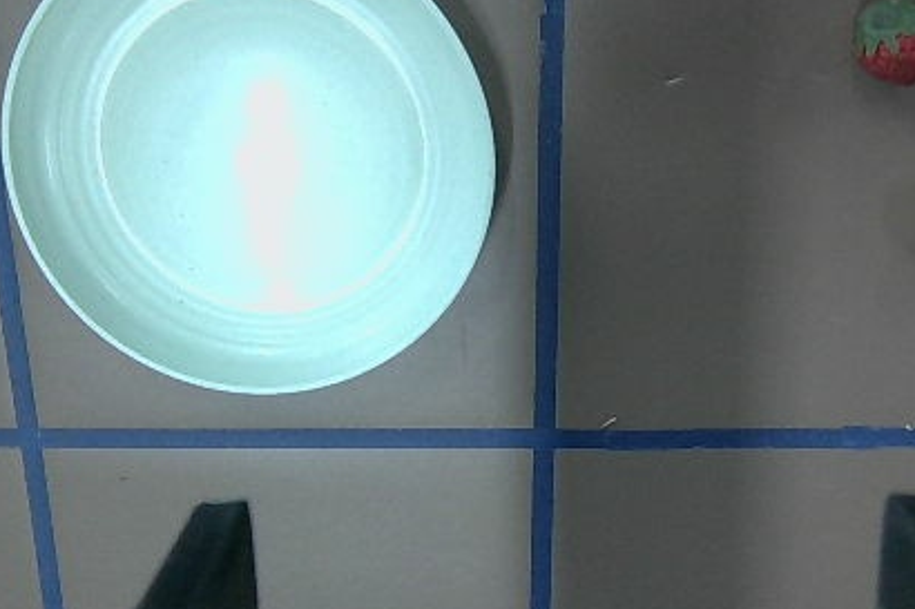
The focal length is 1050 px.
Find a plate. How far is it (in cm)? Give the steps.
Position in the image: (246, 132)
Edges: (5, 149), (492, 149)
Size in pixels = 492 - 5 = 487 px
Physical size ≈ 19.5 cm
Depth = focal length × physical size / size in pixels = 1050 × 19.5 / 487 = 42.0 cm
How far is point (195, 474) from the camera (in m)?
0.489
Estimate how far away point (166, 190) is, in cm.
44.1
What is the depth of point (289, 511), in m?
0.496
